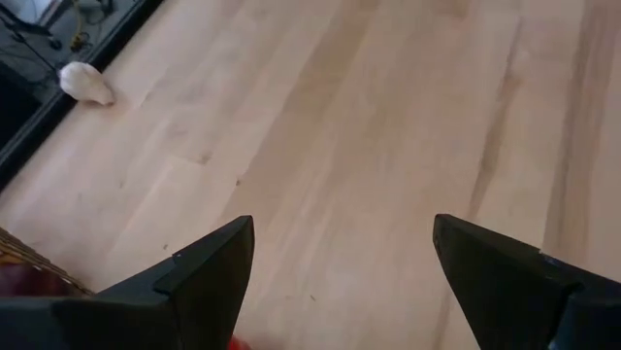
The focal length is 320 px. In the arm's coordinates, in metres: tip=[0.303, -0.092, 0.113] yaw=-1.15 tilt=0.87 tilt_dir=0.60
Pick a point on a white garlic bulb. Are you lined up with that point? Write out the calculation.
White garlic bulb: pixel (82, 84)
Spot straight below the gripper: (365, 291)
Gap right in the image ~ -0.323 m
Gap up in the image ~ 0.248 m
Image right, in the arm's axes = (cos(yaw), sin(yaw)) = (cos(-1.15), sin(-1.15)) = (0.408, -0.913)
Image up, in the arm's axes = (-sin(yaw), cos(yaw)) = (0.913, 0.408)
Move = gap right * image right + gap up * image up = -0.323 * (0.408, -0.913) + 0.248 * (0.913, 0.408) = (0.095, 0.396) m
Target = tip + move = (0.303, -0.092) + (0.095, 0.396) = (0.398, 0.304) m
Length of the move = sqrt(0.095**2 + 0.396**2) = 0.407 m
Lined up (within 0.02 m)? 0.407 >= 0.02, so no
